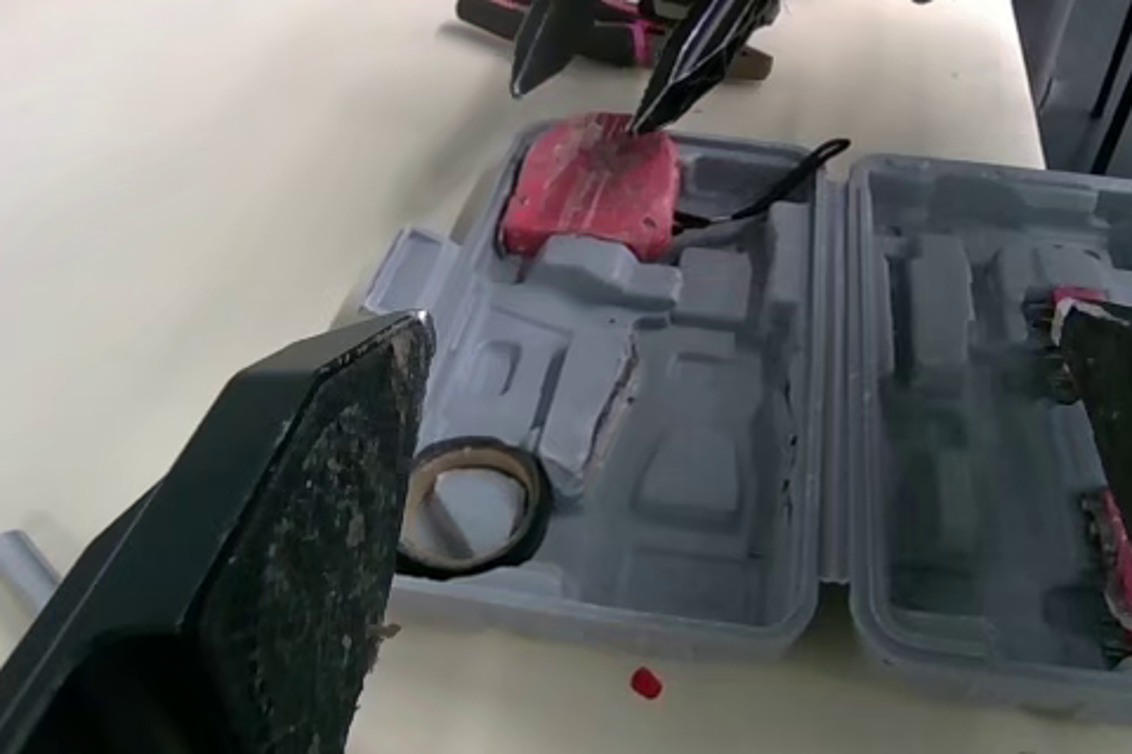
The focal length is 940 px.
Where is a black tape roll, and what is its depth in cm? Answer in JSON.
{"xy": [453, 455], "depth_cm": 24.2}
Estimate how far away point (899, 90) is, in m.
0.419
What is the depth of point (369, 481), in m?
0.082
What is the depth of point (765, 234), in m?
0.322
